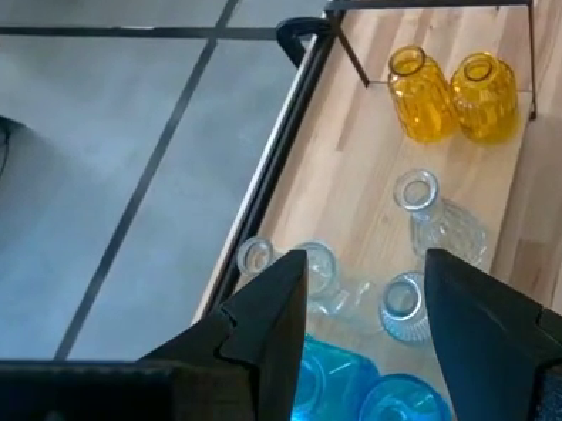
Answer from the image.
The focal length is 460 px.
does the gripper need to shift right to line up with the yellow vase at pixel column 417, row 83
(yes/no)

yes

How far is the blue bottle at pixel column 337, row 374 from me, looking through this camera, in cm?

~35.5 centimetres

how far to strafe and how far to raise or lower to aim at the blue bottle at pixel column 337, row 374
Measure in cm.

0.5 centimetres left, 19.9 centimetres down

How far must you still advance to be level with the yellow vase at pixel column 417, row 83, in cm?

~35.2 centimetres

